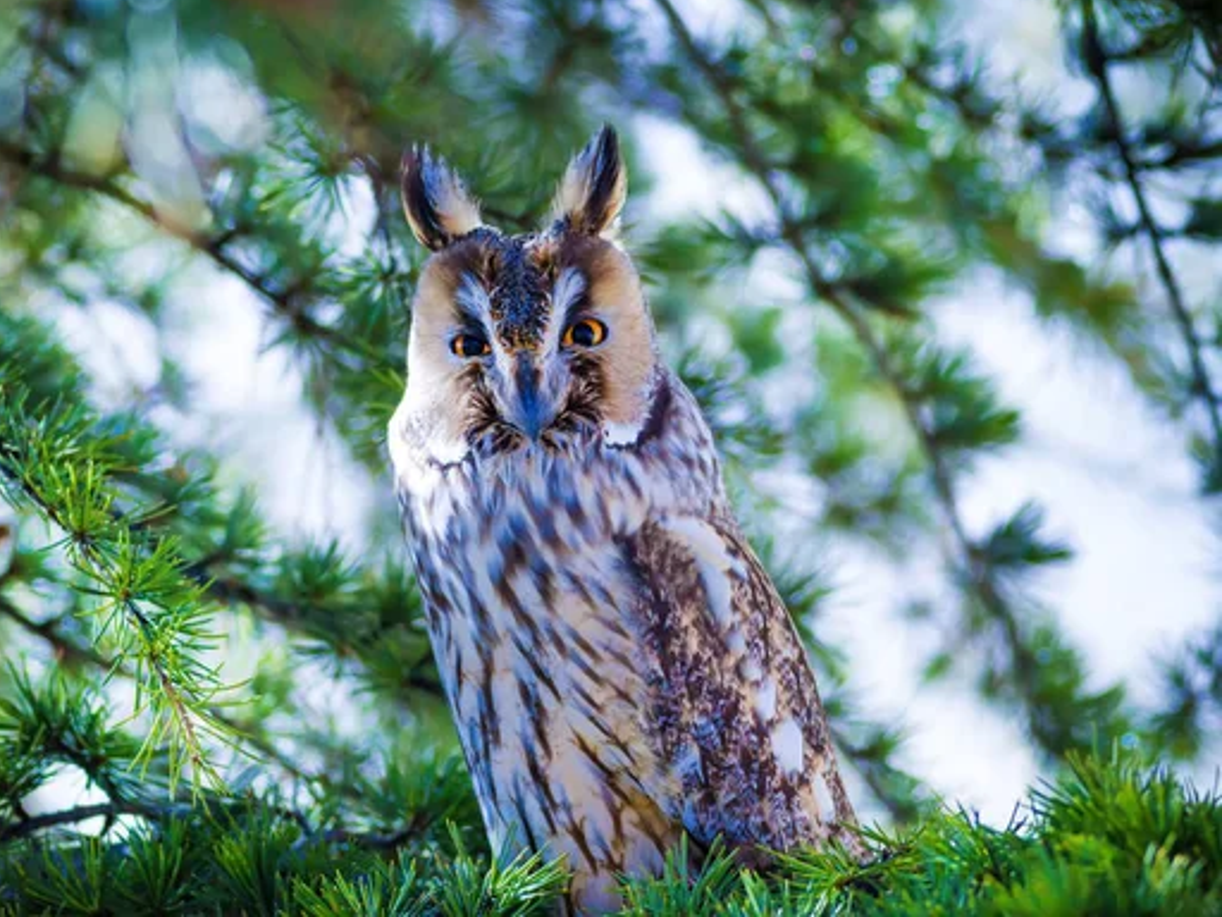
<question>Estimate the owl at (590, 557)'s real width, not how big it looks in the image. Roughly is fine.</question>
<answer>Just about 11 cm.</answer>
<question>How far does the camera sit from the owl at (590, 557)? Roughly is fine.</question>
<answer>That's 69 cm.</answer>
